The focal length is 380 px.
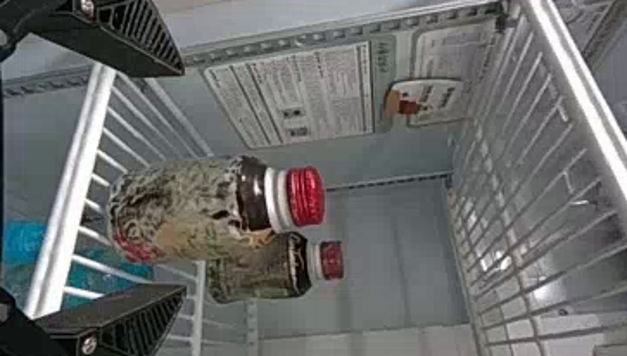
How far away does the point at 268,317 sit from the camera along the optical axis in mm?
499

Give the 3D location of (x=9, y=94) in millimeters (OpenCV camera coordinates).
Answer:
(-263, -73, 323)

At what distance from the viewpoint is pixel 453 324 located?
458 millimetres

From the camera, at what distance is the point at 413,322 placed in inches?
18.61

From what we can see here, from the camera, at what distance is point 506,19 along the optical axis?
0.859 ft

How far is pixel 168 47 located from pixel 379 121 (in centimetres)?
27.3

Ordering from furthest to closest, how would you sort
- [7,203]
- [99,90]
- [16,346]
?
[7,203], [99,90], [16,346]

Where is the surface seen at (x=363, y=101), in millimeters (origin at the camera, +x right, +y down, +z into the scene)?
(48, -75, 362)

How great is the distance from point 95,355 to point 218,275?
0.248 m

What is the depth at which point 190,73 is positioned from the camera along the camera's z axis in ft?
1.036

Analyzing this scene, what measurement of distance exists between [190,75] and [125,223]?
0.485 ft

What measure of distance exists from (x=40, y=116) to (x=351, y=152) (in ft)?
1.047

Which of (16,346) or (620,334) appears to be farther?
(620,334)

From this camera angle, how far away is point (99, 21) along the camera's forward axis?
4.60 inches

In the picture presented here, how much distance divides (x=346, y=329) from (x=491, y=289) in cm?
18.9

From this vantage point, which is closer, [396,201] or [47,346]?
[47,346]

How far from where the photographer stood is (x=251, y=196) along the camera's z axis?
21.9 centimetres

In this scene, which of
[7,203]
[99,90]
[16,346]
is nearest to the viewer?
[16,346]

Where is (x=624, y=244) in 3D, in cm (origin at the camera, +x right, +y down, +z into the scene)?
(14.4, 3.1, 17.2)

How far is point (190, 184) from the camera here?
0.731 ft

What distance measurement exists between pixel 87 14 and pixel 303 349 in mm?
446

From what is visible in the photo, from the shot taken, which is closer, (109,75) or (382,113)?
(109,75)

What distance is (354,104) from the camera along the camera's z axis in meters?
0.365
